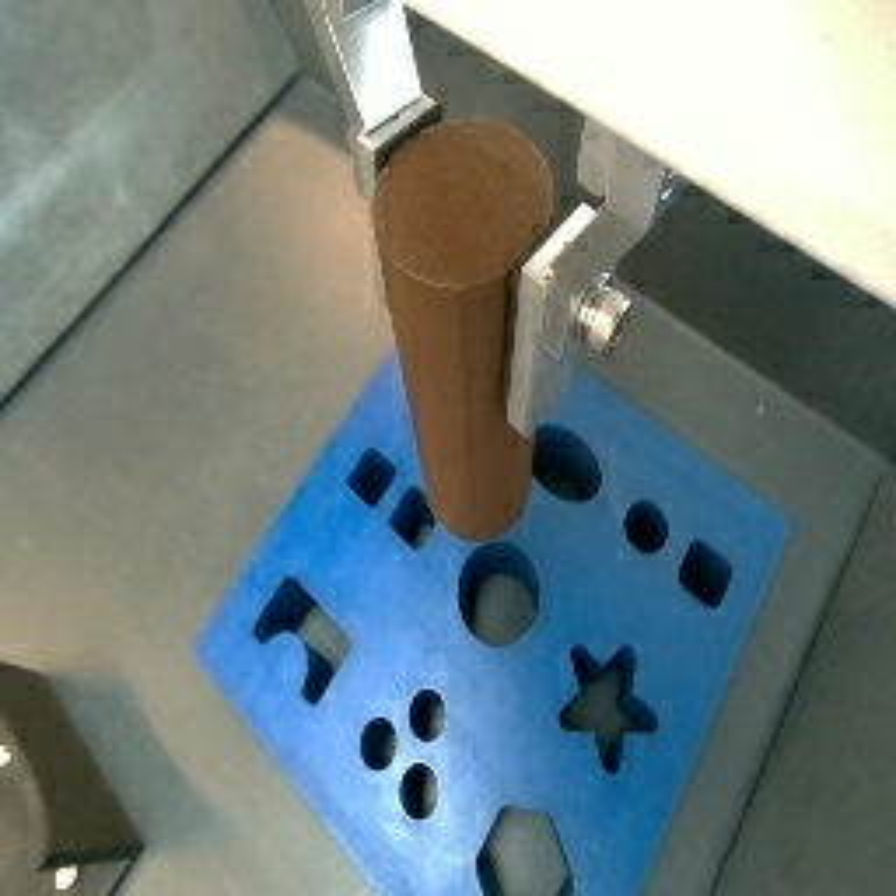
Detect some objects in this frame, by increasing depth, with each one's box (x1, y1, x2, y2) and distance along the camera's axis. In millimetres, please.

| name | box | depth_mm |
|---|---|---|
| blue shape sorting board | [200, 357, 788, 896] | 275 |
| black plastic part | [0, 665, 144, 896] | 276 |

